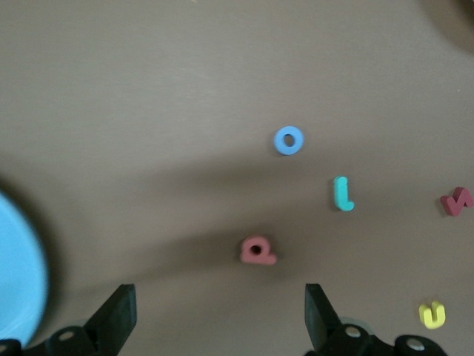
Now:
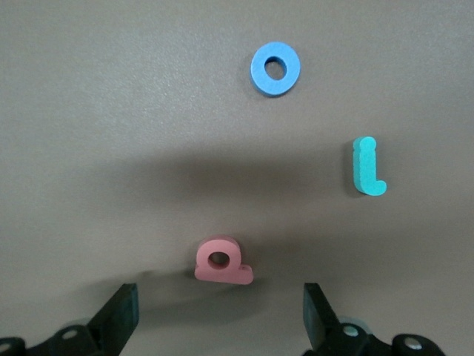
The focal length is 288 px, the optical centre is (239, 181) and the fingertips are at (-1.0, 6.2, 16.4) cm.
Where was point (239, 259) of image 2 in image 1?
[268, 250]
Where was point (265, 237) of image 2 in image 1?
[283, 236]
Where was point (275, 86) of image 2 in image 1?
[288, 150]
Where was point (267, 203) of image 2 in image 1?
[284, 215]
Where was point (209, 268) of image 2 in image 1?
[250, 255]
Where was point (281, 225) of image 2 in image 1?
[292, 228]
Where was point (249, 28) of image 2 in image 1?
[274, 117]
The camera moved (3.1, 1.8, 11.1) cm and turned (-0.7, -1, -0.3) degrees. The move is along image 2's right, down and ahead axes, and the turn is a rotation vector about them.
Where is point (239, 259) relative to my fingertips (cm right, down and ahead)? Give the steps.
Same point in image 1: (268, 250)
Lens distortion: small
With the camera's turn undone = (268, 250) rotated by (0.7, 1, 0.3) degrees = (273, 247)
Parallax in x = 273 - 239 = 34 px
Pixels from centre = 273 - 239 = 34 px
Depth = (focal length * move right - pixels from centre * move ahead) / parallax = (288 * 3.1 - 34 * 11.1) / 34 = (892.8 - 377.4) / 34 = 515.4 / 34 = 15.2 cm
Right of the camera = (x - centre x) * depth / focal length = (239 - 239) * 15.2 / 288 = 0.0 cm
Down from the camera = (y - centre y) * depth / focal length = (259 - 181) * 15.2 / 288 = 4.1 cm
Offset = (right, down, depth) - fingertips = (0.0, 4.1, 15.2) - (-1.0, 6.2, 16.4) = (1.0, -2.1, -1.2) cm
Between the fingers? no
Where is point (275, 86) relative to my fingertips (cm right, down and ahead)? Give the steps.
Same point in image 1: (288, 150)
Lens distortion: small
With the camera's turn undone = (288, 150) rotated by (0.7, 1, 0.3) degrees = (293, 147)
Parallax in y = 147 - 86 = 61 px
Pixels from centre = 147 - 181 = -34 px
Depth = (focal length * move down - pixels from centre * move ahead) / parallax = (288 * 1.8 - (-34) * 11.1) / 61 = (518.4 - (-377.4)) / 61 = 895.8 / 61 = 14.7 cm
Right of the camera = (x - centre x) * depth / focal length = (275 - 239) * 14.7 / 288 = 1.8 cm
Down from the camera = (y - centre y) * depth / focal length = (86 - 181) * 14.7 / 288 = -4.8 cm
Offset = (right, down, depth) - fingertips = (1.8, -4.8, 14.7) - (-1.0, 6.2, 16.4) = (2.8, -11.0, -1.7) cm
Between the fingers? no
